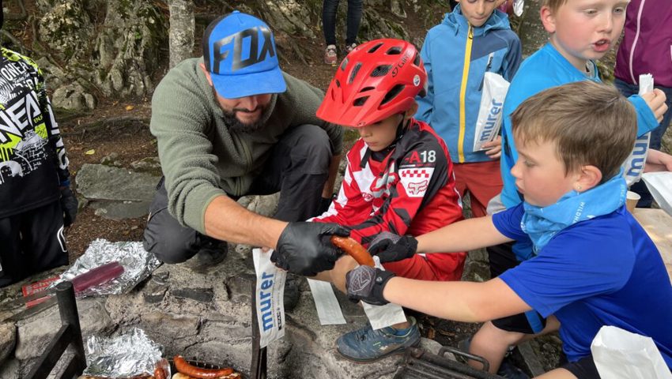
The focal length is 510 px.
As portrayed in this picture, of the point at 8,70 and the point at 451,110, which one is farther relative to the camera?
the point at 451,110

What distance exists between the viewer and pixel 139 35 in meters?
6.70

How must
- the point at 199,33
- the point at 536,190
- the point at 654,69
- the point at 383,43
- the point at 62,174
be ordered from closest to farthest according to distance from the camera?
the point at 536,190, the point at 383,43, the point at 62,174, the point at 654,69, the point at 199,33

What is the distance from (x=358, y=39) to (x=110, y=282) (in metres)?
6.89

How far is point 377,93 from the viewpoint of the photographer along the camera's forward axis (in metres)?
2.63

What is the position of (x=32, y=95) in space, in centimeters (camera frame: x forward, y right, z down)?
(313, -185, -58)

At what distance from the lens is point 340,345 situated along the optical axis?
257 cm

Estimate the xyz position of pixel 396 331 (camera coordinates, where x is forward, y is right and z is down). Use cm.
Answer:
(252, 30, 70)

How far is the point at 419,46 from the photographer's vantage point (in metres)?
9.09

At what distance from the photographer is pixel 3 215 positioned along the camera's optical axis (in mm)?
3145

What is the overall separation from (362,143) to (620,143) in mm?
1424

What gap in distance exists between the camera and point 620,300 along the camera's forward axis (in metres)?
2.01

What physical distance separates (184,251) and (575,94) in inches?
86.2

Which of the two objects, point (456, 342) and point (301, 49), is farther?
point (301, 49)

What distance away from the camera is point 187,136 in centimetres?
276

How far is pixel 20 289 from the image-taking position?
3406mm

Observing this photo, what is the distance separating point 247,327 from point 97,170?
3.02m

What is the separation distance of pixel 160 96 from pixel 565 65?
2250 millimetres

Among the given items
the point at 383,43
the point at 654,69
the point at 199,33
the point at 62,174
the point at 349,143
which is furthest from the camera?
the point at 199,33

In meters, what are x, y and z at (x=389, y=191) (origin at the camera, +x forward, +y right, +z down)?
(2.81, 0.29, 0.01)

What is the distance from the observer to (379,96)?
103 inches

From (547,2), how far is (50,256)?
11.6ft

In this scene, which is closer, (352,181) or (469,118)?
(352,181)
